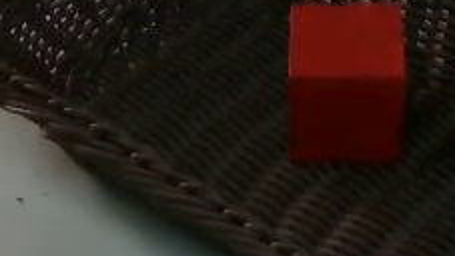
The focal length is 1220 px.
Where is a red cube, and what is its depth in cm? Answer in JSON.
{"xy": [349, 85], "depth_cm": 50.4}
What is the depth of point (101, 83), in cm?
58.0
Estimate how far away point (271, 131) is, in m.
0.554
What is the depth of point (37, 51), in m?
0.568
